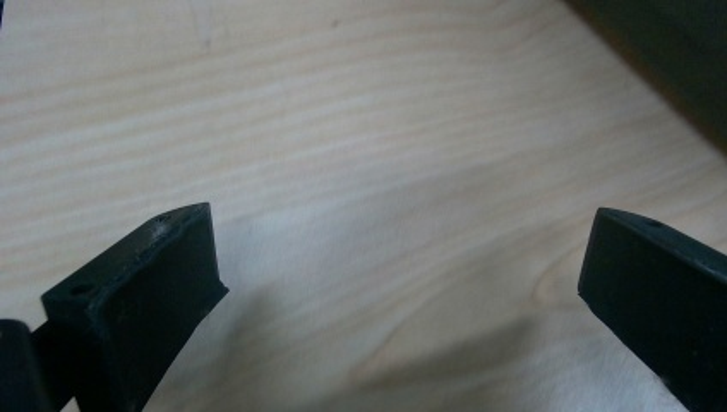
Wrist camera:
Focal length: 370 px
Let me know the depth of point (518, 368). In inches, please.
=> 3.9 inches
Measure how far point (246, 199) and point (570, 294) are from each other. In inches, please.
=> 4.1 inches
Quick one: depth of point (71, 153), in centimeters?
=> 13.0 centimeters
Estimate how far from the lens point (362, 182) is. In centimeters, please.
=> 12.6 centimeters
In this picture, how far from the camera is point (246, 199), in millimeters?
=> 122 millimeters
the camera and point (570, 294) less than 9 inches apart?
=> yes
